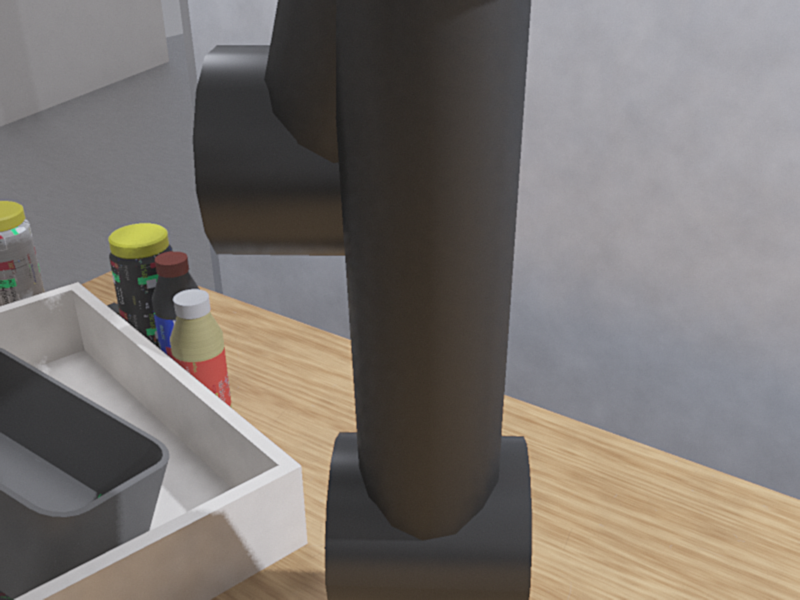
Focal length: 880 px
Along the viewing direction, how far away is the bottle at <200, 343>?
Roughly 761 millimeters

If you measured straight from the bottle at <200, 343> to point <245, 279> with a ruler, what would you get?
Roughly 506 millimeters

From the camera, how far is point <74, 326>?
Roughly 910 millimeters

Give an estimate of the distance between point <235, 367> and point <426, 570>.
Roughly 476 millimeters

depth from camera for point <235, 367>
Roughly 899 millimeters

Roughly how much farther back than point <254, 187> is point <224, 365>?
Roughly 405 millimeters

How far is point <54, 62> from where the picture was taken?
Roughly 4810 millimeters

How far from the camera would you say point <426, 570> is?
Roughly 466 millimeters

